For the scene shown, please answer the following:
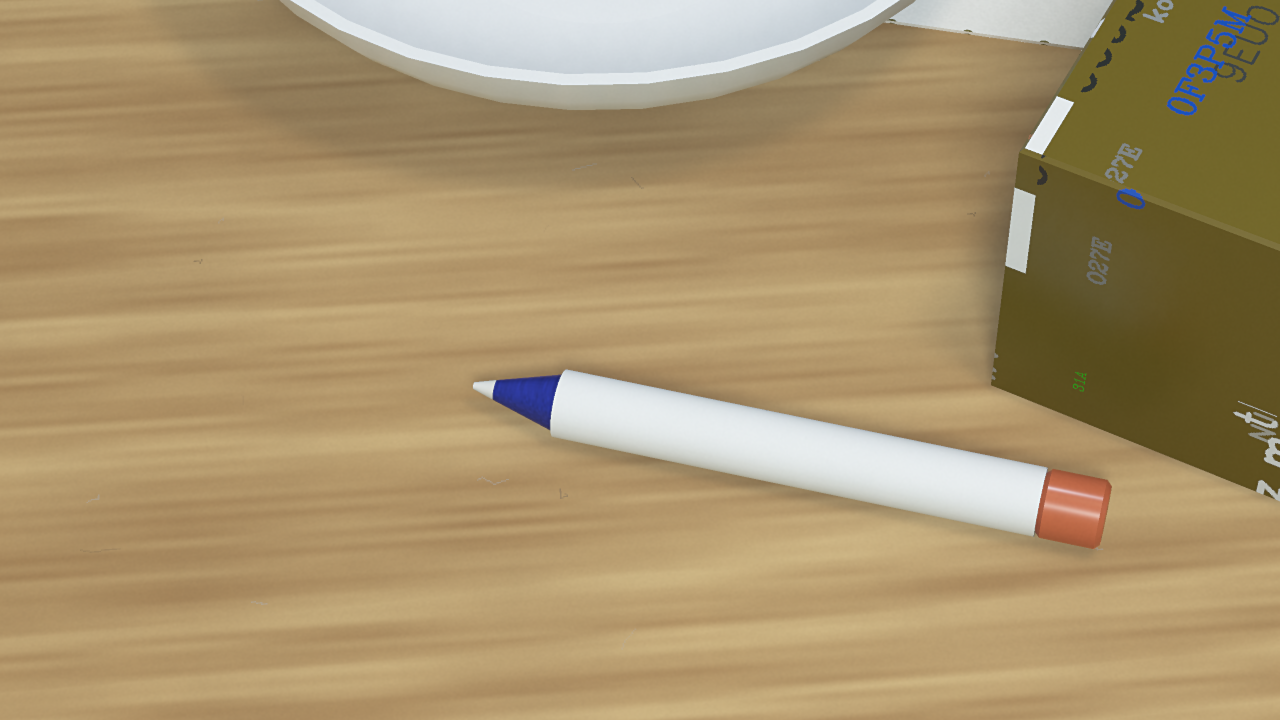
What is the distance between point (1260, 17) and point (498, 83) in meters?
0.15

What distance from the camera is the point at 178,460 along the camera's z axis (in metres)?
0.67

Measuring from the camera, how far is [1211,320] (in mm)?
628

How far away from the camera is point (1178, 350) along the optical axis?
0.64 metres

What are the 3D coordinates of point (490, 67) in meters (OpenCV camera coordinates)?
(-0.030, -0.058, 0.671)

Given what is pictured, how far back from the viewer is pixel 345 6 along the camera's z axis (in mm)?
720

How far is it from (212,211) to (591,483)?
0.350ft

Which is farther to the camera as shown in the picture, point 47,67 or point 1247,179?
point 47,67

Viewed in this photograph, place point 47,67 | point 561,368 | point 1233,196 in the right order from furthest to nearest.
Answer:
point 47,67
point 561,368
point 1233,196

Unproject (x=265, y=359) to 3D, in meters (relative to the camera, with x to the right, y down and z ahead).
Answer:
(-0.075, 0.000, 0.682)

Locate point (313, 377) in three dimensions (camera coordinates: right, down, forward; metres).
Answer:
(-0.066, 0.004, 0.679)

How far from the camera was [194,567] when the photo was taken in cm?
65.1

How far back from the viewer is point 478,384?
668mm

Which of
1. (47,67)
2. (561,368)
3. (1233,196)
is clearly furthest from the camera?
(47,67)

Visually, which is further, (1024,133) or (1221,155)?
(1024,133)

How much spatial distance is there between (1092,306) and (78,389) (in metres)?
0.20

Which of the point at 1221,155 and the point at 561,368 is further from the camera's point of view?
the point at 561,368

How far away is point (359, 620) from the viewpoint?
64.3cm

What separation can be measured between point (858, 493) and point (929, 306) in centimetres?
5.5

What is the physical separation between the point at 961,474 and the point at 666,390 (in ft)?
0.20

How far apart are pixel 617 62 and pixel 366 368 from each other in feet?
0.31

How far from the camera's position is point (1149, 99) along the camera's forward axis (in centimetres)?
62.7

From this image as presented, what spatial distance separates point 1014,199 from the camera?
2.068 feet
